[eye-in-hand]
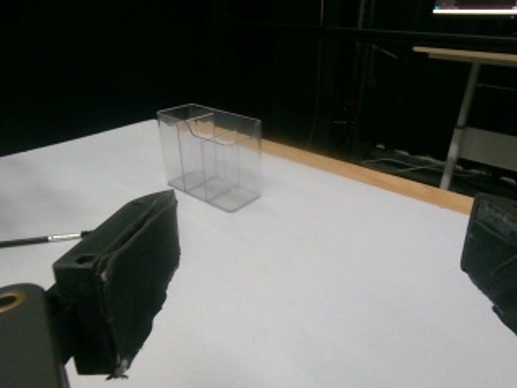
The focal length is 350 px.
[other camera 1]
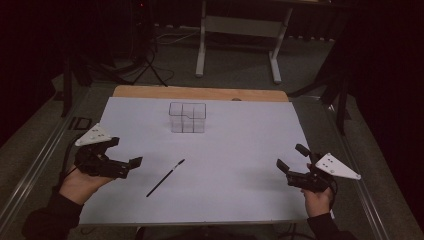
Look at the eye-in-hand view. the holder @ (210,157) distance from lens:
406mm.
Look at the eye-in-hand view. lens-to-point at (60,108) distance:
1198mm.
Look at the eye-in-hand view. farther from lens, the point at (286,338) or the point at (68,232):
The point at (68,232).
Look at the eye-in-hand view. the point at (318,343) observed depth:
258mm.
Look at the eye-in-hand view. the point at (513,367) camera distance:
234mm.
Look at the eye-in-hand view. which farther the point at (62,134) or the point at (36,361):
The point at (62,134).
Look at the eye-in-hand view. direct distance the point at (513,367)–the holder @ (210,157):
334mm.
